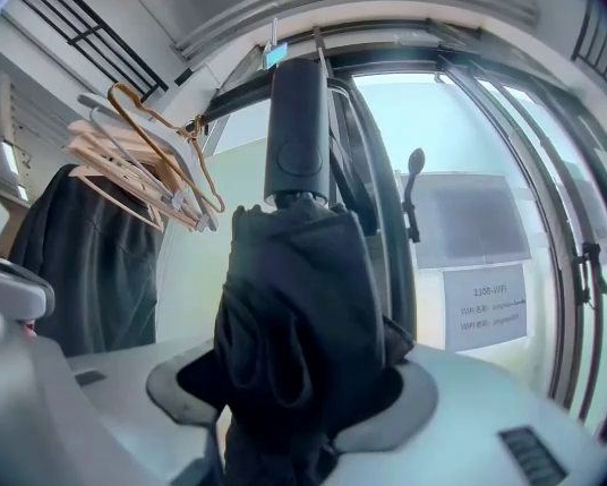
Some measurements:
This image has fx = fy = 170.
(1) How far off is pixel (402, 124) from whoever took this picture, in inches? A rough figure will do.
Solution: 21 inches
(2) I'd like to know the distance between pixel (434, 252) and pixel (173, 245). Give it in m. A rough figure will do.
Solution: 1.05 meters
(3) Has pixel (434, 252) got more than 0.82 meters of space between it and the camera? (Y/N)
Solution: N
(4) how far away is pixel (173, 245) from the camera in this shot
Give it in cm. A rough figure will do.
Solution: 73 centimeters
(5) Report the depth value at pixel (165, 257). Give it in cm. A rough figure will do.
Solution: 71 centimeters
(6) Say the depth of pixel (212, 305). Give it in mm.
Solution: 557 millimeters
